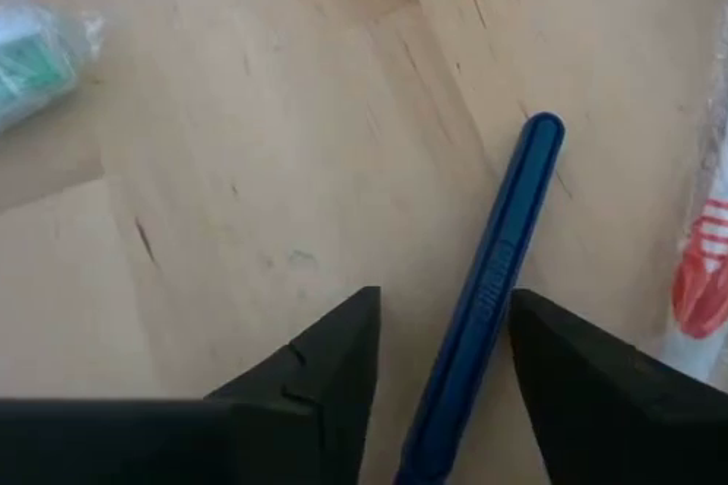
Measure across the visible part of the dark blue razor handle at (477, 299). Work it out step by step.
Physical span ≈ 1.1 cm
Opposite edges: (460, 294), (506, 310)
Span in pixels = √((506 − 460)² + (310 − 294)²) = 49 px
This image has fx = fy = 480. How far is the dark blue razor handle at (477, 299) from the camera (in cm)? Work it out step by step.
Distance = focal length × physical span / span in pixels = 480 × 1.1 / 49 = 10.8 cm
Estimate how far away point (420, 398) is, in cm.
10.7
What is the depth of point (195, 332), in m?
0.109
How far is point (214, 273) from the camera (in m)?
0.112
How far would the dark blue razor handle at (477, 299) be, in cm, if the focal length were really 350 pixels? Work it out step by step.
Distance = focal length × physical span / span in pixels = 350 × 1.1 / 49 = 7.9 cm
